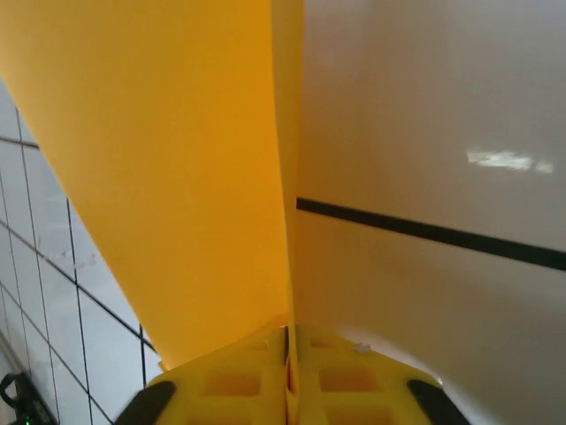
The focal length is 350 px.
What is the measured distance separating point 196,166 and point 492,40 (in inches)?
3.61

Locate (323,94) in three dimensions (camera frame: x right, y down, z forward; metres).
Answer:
(0.012, -0.035, 0.099)

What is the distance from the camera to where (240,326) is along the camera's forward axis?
137mm

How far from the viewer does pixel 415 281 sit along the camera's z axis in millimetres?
90

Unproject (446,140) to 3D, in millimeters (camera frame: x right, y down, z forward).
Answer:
(38, -17, 80)

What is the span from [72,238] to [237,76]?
0.214m

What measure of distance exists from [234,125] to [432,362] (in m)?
0.089

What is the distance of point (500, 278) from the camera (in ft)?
0.252

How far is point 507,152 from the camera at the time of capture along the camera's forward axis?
0.072m

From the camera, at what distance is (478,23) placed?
0.236 feet

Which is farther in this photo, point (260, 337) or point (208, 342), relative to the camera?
point (208, 342)

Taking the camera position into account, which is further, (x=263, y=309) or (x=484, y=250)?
(x=263, y=309)

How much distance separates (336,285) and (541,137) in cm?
6.3

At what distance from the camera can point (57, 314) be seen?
31.7 centimetres

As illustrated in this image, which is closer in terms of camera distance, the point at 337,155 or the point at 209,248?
the point at 337,155

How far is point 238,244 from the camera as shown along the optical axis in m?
0.125

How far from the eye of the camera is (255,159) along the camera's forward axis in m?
0.112
